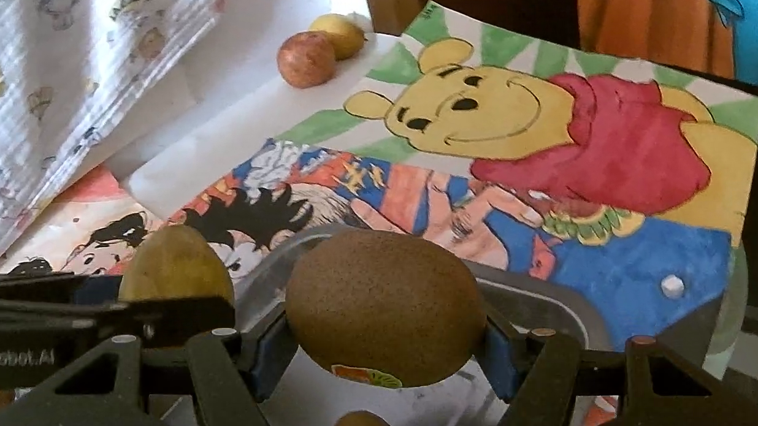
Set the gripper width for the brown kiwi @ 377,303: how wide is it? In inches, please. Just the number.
2.1

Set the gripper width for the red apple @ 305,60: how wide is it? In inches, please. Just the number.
2.5

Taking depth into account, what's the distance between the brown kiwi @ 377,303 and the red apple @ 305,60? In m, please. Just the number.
0.407

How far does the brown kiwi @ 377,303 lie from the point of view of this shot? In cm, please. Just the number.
11.2

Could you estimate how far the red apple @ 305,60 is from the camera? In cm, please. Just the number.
47.0

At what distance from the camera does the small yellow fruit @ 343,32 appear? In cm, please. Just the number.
50.9

